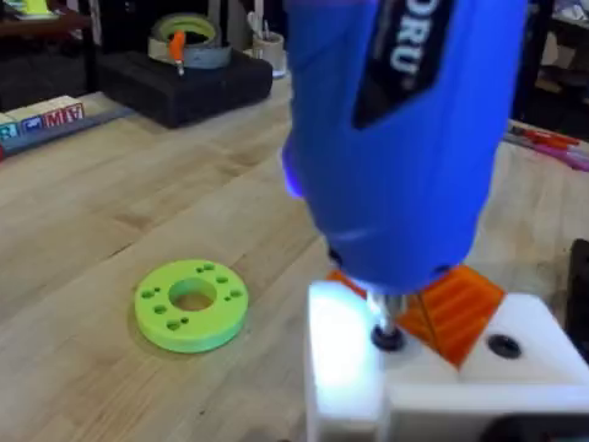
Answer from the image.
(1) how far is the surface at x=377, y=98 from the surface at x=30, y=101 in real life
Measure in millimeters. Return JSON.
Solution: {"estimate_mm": 2848}
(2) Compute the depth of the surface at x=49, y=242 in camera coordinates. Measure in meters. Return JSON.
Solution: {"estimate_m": 0.409}
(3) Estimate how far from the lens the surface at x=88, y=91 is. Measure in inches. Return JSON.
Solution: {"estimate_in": 106.0}
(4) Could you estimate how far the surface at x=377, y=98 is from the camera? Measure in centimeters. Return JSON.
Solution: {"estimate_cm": 10.1}
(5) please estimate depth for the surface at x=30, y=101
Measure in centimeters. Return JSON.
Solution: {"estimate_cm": 245.1}
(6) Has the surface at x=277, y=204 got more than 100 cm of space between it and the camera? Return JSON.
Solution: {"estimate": false}
